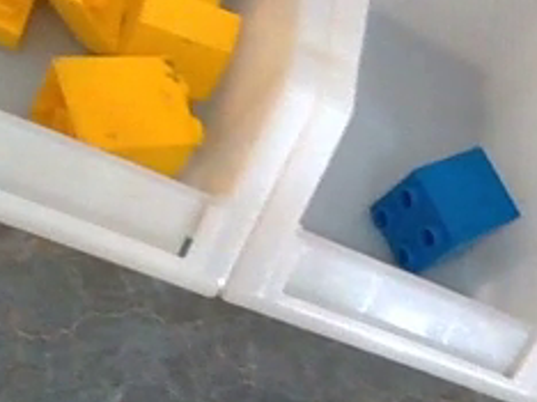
Need the single small blue studded brick's length. 5.0cm
How far should the jaws open to grab the single small blue studded brick? 3.4cm
